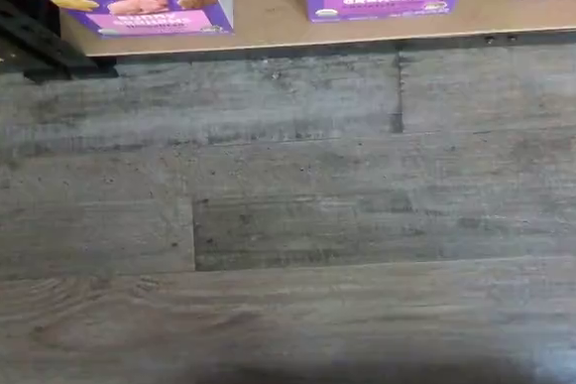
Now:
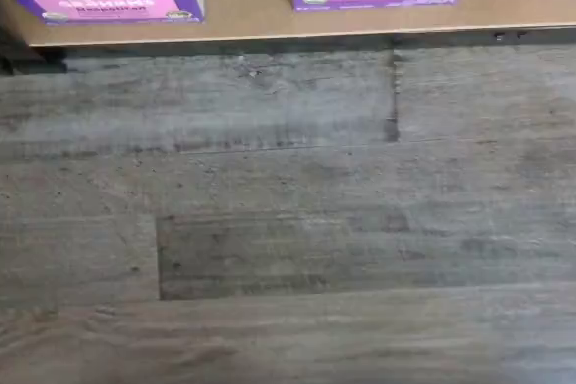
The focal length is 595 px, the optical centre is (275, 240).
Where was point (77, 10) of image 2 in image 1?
[128, 27]
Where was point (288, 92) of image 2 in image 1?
[306, 91]
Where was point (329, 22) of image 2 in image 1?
[339, 30]
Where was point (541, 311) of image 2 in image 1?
[530, 281]
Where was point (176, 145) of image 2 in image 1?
[210, 138]
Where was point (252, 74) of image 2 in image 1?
[274, 76]
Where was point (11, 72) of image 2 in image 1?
[69, 78]
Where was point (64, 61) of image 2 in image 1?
[115, 67]
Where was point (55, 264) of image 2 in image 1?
[107, 240]
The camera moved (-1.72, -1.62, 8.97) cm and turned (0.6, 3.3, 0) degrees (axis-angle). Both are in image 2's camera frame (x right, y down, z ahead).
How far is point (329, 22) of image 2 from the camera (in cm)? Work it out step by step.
In image 1: (339, 30)
Lens distortion: small
With the camera's turn undone = (339, 30) rotated by (-0.6, -3.3, 0) degrees = (304, 38)
Disparity in x = 304 - 329 = -25 px
Pixels from centre = 304 - 275 = 29 px
Depth = (focal length * move right - pixels from centre * move ahead) / disparity = (595 * (-1.72) - 29 * 8.97) / (-25) = (-1023.4 - 260.13) / (-25) = -1283.53 / (-25) = 51.3 cm
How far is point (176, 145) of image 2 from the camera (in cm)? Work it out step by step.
In image 1: (210, 138)
Lens distortion: small
With the camera's turn undone = (210, 138) rotated by (-0.6, -3.3, 0) degrees = (175, 144)
Disparity in x = 175 - 176 = -1 px, too small to triangulate
Estimated depth: about 58.8 cm
